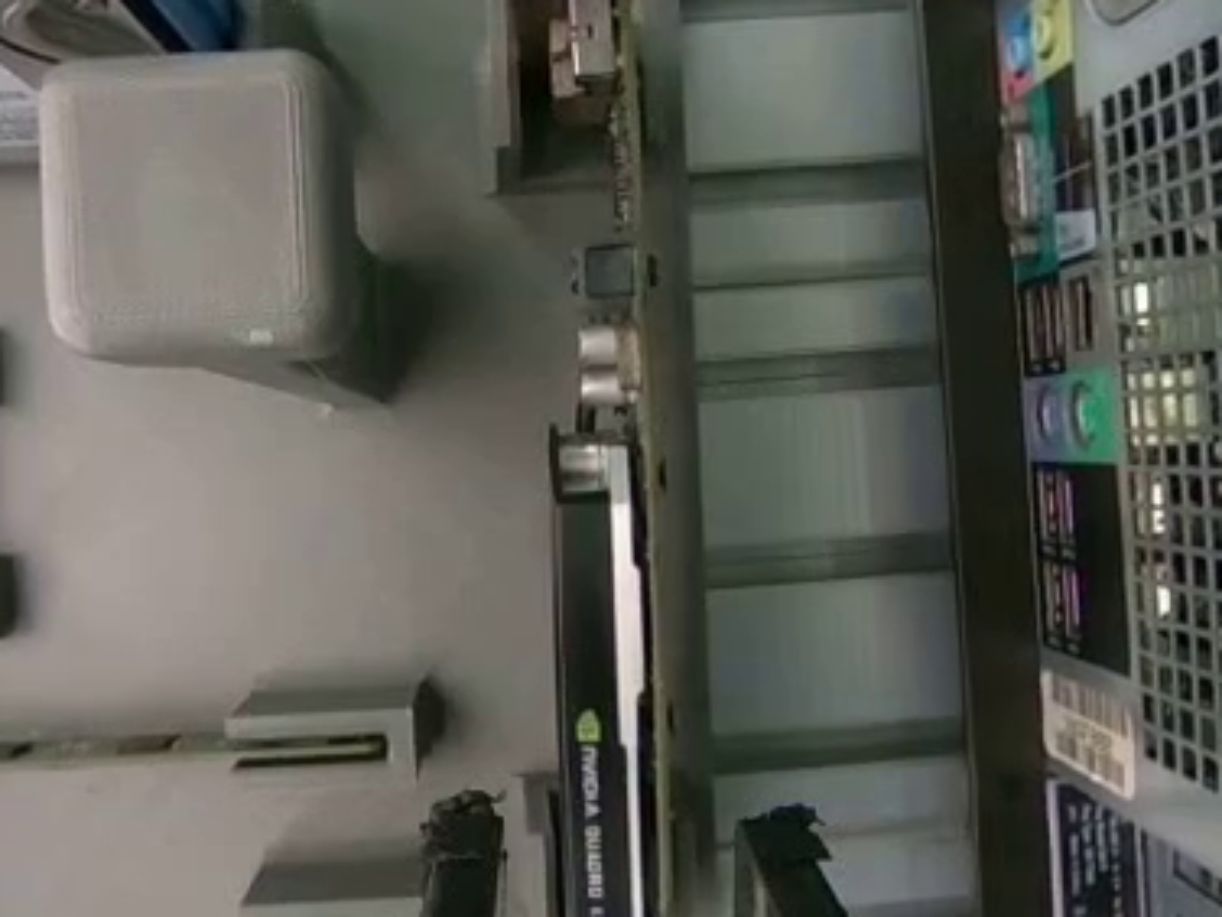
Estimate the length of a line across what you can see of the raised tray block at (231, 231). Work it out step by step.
Real span ≈ 3.0 cm
Edge pixels: (45, 246), (356, 222)
Apparent span = √((356 − 45)² + (246 − 222)²) = 312 px
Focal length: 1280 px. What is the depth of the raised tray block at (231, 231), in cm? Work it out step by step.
Distance = focal length × real span ÷ apparent span = 1280 × 3.0 ÷ 312 = 12.3 cm
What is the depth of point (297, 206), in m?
0.12
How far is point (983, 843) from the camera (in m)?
0.26
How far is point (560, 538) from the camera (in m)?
0.19
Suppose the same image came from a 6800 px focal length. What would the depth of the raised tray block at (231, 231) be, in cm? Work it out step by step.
Distance = focal length × real span ÷ apparent span = 6800 × 3.0 ÷ 312 = 65.4 cm
